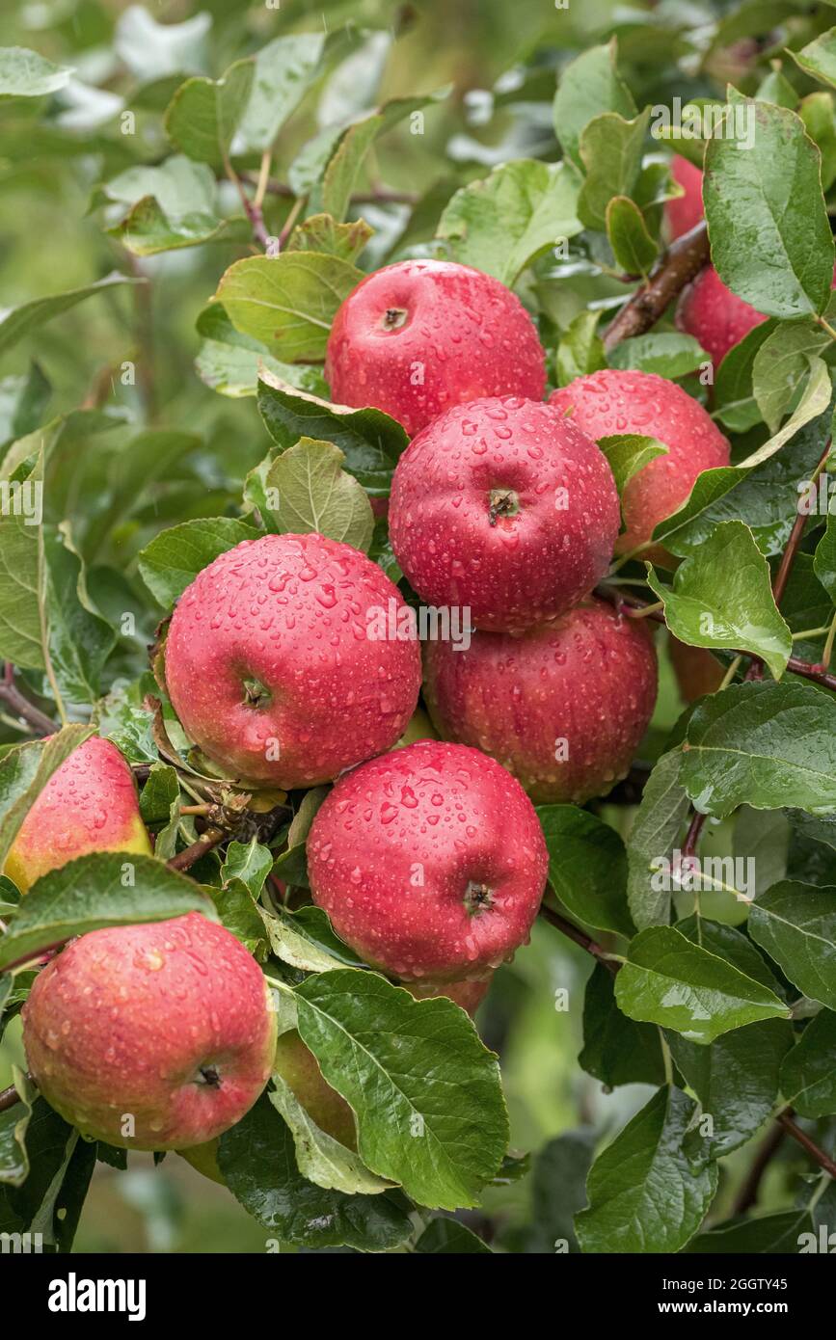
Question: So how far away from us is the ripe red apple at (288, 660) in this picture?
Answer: About 60.7 centimeters

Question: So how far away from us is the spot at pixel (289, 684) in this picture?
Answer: About 60.8 centimeters

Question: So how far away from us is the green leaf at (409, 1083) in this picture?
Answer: About 60.1 centimeters

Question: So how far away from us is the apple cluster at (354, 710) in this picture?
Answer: About 61.6 centimeters

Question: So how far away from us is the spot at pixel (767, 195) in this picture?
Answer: About 65.6 centimeters

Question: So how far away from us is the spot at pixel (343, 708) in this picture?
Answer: About 61.4 centimeters

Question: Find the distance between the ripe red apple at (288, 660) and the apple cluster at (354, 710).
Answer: About 2.6 centimeters

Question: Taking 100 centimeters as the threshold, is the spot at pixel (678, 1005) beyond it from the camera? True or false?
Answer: False

